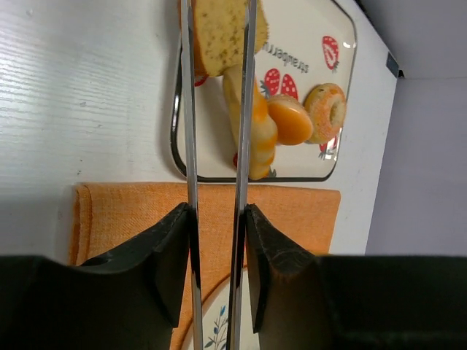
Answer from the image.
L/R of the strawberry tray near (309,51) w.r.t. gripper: right
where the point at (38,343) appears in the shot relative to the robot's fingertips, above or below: below
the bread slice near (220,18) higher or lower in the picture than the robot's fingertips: higher
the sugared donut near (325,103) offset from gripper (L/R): right 0.14 meters
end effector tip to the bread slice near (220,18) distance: 0.18 meters
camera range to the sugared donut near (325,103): 0.41 meters
